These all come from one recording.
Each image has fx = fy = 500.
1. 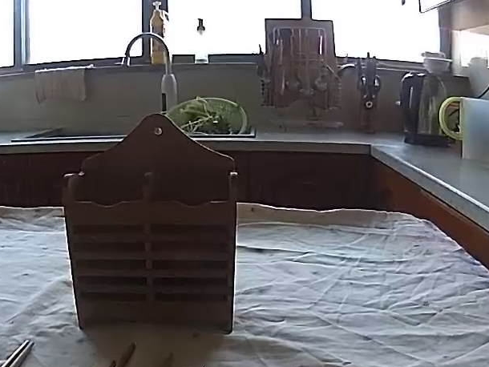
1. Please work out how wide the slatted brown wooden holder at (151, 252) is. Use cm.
14.4 cm.
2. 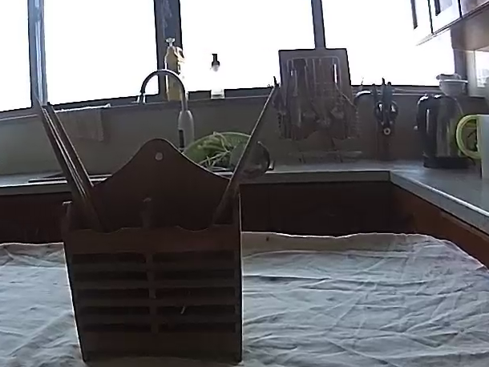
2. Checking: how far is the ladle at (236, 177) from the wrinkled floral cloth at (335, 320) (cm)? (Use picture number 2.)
17.4 cm.
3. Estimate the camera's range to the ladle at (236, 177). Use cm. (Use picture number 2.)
41.9 cm.
